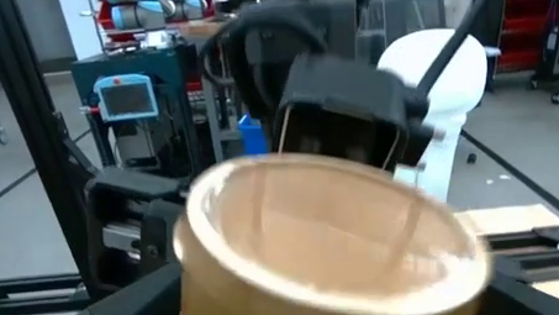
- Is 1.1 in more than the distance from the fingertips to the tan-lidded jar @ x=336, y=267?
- Yes
